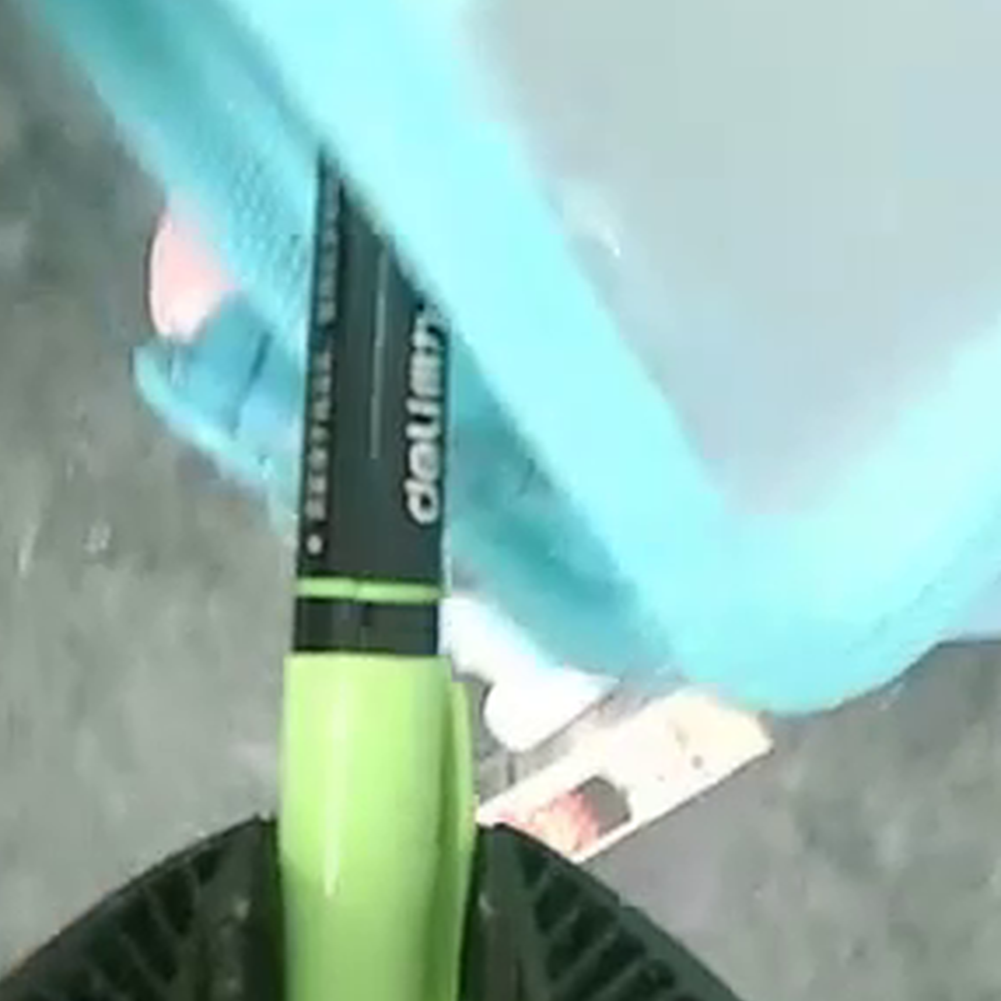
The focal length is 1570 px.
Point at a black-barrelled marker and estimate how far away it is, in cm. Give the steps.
Pixel: (365, 680)
Edge pixels: (284, 690), (462, 694)
Span in the image = √((462 − 284)² + (694 − 690)²) = 178 px
True span ≈ 1.6 cm
Depth = focal length × true span ÷ span in the image = 1570 × 1.6 ÷ 178 = 14.1 cm
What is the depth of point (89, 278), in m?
0.224
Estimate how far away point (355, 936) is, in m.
0.127
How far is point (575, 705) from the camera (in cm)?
24.0
